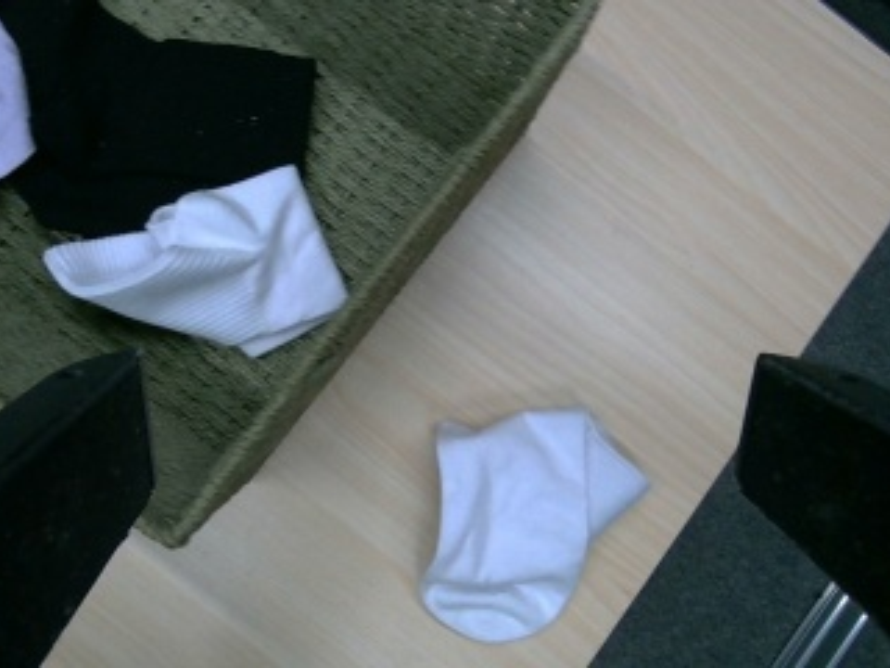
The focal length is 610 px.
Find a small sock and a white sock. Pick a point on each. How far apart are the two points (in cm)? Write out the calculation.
Small sock: at (226, 274), depth ≈ 29.3 cm
White sock: at (540, 482), depth ≈ 30.6 cm
Offset in the image plane ≈ 18.7 cm
Depth offset = 30.6 - 29.3 = 1.3 cm
Total distance = √(offset in the image plane² + depth offset²) = √(18.7² + 1.3²) = 18.7 cm
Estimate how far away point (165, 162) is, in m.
0.321
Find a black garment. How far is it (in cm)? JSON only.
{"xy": [173, 118], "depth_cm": 32.2}
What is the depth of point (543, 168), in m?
0.344
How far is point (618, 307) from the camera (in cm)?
33.9
